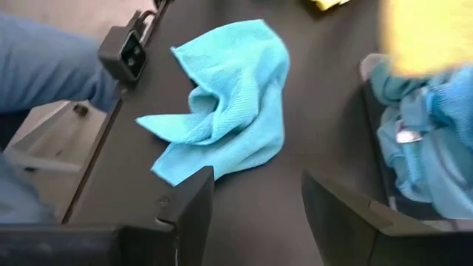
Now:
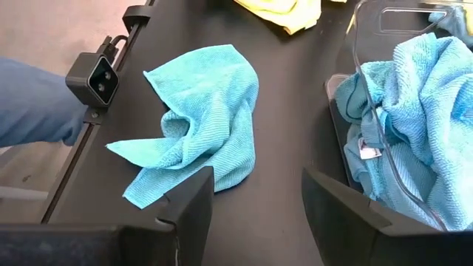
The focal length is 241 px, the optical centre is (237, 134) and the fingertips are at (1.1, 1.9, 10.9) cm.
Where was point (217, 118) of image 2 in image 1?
[246, 95]
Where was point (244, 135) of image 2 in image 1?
[273, 113]
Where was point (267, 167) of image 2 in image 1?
[296, 147]
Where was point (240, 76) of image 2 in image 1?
[270, 53]
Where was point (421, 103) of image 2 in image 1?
out of view
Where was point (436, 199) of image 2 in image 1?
out of view
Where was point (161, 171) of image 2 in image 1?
[189, 146]
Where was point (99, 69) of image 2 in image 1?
[129, 44]
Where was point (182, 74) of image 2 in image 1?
[210, 51]
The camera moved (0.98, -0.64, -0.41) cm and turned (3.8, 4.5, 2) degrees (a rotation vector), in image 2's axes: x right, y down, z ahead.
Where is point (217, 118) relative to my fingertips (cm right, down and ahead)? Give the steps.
Match in image 1: (246, 95)
Lens distortion: small
Without the rotation = (246, 95) rotated by (-3.8, -4.5, -2) degrees = (226, 111)
Parallax in x = 226 - 217 = 9 px, too small to triangulate
Depth: about 24.8 cm
Right of the camera = (x - centre x) * depth / focal length = (217 - 237) * 24.8 / 241 = -2.1 cm
Down from the camera = (y - centre y) * depth / focal length = (118 - 134) * 24.8 / 241 = -1.6 cm
From the fingertips = (right, down, depth) - fingertips = (-2.1, -1.6, 24.8) - (1.1, 1.9, 10.9) = (-3.2, -3.5, 13.9) cm
Between the fingers? no
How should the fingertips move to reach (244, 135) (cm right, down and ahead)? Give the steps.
Match in image 1: (273, 113)
Lens distortion: small
Without the rotation = (273, 113) rotated by (-3.8, -4.5, -2) degrees = (253, 128)
Parallax in x = 253 - 244 = 9 px, too small to triangulate
Depth: about 25.9 cm
Right of the camera = (x - centre x) * depth / focal length = (244 - 237) * 25.9 / 241 = 0.8 cm
Down from the camera = (y - centre y) * depth / focal length = (135 - 134) * 25.9 / 241 = 0.1 cm
From the fingertips = (right, down, depth) - fingertips = (0.8, 0.1, 25.9) - (1.1, 1.9, 10.9) = (-0.3, -1.8, 15.0) cm
Between the fingers? no
